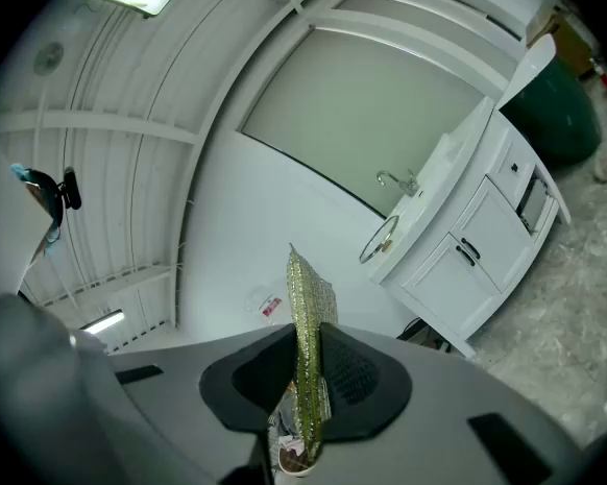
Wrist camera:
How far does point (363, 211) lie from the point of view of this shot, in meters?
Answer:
It's 1.035 meters away.
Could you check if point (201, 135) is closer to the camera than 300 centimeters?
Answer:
Yes
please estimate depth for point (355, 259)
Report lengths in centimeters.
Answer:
It's 112.2 centimeters away.
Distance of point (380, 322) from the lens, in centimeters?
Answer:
About 113.6 centimeters.
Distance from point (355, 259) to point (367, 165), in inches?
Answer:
That's roughly 28.7 inches.
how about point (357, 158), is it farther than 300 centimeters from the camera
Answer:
No
